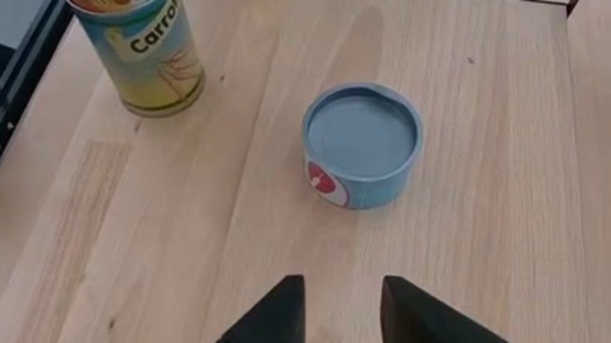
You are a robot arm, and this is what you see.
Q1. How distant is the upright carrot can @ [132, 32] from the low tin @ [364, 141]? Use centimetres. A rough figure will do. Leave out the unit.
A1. 16

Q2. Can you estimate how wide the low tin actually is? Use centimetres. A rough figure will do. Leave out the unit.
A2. 6

